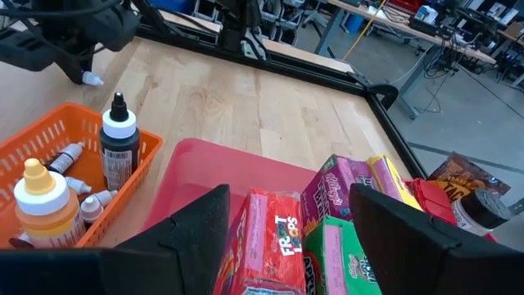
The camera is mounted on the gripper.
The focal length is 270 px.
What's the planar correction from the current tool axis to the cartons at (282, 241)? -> 0.1 inches to the right and 2.5 inches down
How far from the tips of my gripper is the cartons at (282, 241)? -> 3.1 inches
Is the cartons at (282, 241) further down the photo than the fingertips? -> yes
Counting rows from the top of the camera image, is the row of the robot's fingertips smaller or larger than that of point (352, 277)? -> smaller
